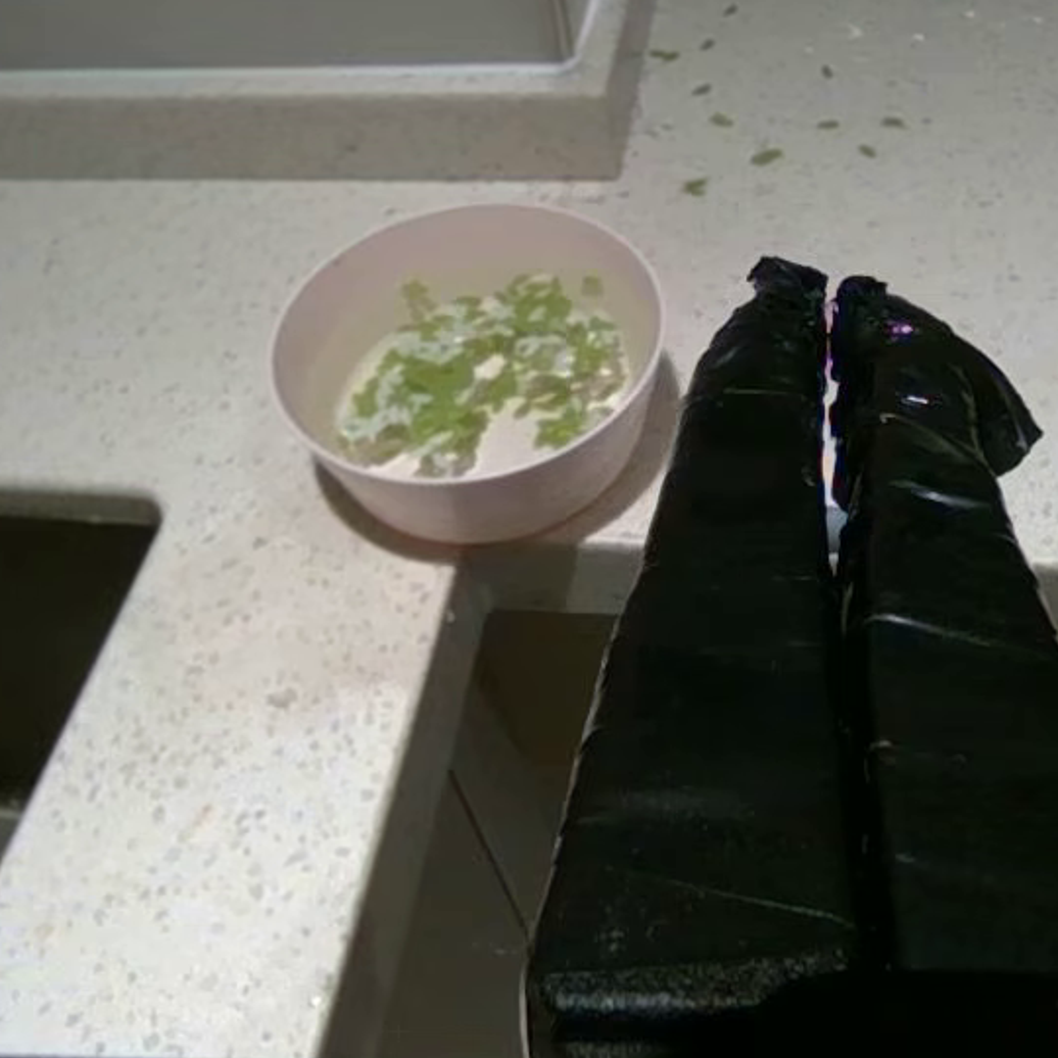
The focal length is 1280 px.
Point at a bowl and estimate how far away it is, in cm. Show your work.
Pixel: (469, 245)
Edge pixels: (273, 374), (653, 374)
Size in the image = 653 - 273 = 380 px
True size ~ 11.5 cm
Distance = focal length * true size / size in the image = 1280 * 11.5 / 380 = 38.7 cm
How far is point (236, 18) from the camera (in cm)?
48.5
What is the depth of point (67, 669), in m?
0.500
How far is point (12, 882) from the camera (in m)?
0.330
